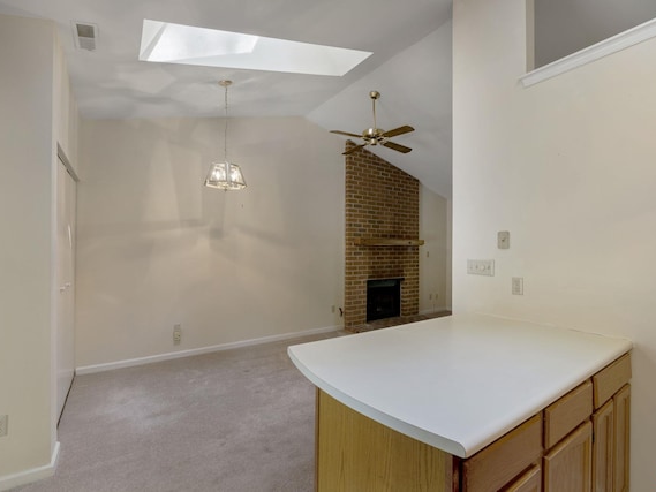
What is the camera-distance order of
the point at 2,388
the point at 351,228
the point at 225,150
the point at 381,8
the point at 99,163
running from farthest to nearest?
the point at 351,228 → the point at 225,150 → the point at 99,163 → the point at 381,8 → the point at 2,388

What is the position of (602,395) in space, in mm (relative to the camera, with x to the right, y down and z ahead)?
(1063, 580, 1278)

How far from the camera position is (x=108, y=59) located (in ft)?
7.87

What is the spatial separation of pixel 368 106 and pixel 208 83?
1881 millimetres

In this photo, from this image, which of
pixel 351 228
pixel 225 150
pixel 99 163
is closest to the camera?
pixel 99 163

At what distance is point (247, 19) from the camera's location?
221 centimetres

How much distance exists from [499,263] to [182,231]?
3325 millimetres

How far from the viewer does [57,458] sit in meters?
2.06

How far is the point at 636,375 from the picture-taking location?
4.98ft

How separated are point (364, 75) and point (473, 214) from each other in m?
2.13

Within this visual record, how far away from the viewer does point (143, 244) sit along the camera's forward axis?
3718 mm

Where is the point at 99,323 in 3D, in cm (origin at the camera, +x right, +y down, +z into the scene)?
(-234, 79, 352)

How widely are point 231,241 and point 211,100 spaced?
161 cm

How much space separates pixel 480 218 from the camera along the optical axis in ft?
7.01

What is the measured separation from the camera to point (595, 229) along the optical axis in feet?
5.36

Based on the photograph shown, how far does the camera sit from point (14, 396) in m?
1.90

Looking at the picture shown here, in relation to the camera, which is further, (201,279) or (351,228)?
(351,228)

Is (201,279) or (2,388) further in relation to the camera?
(201,279)

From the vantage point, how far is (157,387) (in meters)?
3.12

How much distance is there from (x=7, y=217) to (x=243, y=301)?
8.72 ft

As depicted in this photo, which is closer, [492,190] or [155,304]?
[492,190]

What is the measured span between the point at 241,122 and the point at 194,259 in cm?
180

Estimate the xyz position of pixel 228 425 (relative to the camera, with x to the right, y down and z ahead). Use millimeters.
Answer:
(-718, 1304, 2465)
